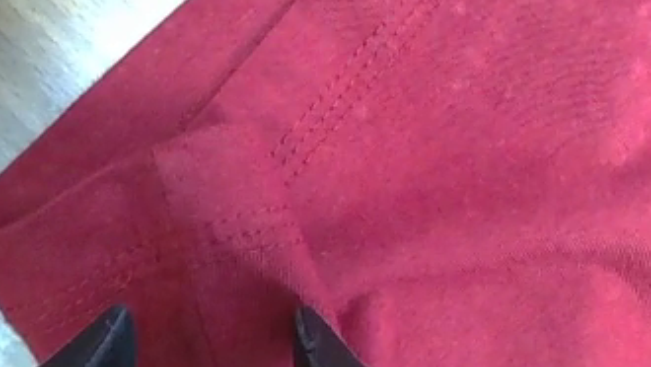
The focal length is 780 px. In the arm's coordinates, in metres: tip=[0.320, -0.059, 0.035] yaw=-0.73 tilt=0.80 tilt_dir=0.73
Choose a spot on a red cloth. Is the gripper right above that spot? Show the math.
Red cloth: at (519, 107)
Where the gripper would land: (205, 317)
Offset right in the image ≈ 0.072 m
Offset up in the image ≈ 0.044 m
Image right, in the arm's axes = (cos(yaw), sin(yaw)) = (cos(-0.73), sin(-0.73)) = (0.745, -0.667)
Image up, in the arm's axes = (-sin(yaw), cos(yaw)) = (0.667, 0.745)
Move = offset right * image right + offset up * image up = 0.072 * (0.745, -0.667) + 0.044 * (0.667, 0.745) = (0.083, -0.015) m
New position = tip + move = (0.320, -0.059) + (0.083, -0.015) = (0.403, -0.074) m
Distance to move = sqrt(0.083^2 + (-0.015)^2) = 0.084 m
Lined up (within 0.02 m)? 0.084 >= 0.02, so no
